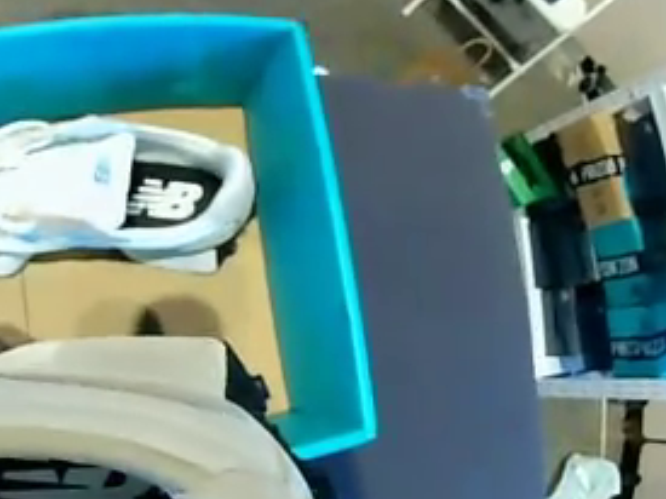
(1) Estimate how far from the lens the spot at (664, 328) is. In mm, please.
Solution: 1145 mm
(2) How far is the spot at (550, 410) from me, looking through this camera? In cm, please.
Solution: 159 cm
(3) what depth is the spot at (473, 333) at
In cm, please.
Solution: 54 cm
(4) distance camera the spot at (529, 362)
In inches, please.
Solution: 22 in
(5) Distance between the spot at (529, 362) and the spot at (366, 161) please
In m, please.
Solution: 0.30 m
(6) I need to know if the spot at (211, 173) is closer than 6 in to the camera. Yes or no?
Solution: no
